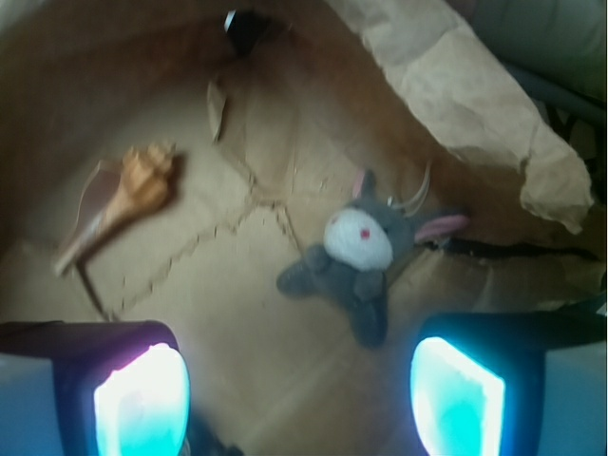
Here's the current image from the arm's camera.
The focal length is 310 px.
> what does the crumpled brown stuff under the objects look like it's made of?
It looks like brown paper.
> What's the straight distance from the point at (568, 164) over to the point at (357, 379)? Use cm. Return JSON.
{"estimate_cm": 14.9}
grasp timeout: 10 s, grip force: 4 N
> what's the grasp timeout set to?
The grasp timeout is 10 s.
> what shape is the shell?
It's knobbly and wide at one end and tapers to a long narrow tip at the other.
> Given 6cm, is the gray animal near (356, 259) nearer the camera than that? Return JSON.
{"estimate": false}
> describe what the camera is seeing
A small gray plush animal with pink inner ears and a seashell lie on creased brown paper, with two brightly glowing gripper fingers at the bottom of the view.
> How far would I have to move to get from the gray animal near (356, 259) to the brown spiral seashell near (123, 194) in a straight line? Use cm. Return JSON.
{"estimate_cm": 11.8}
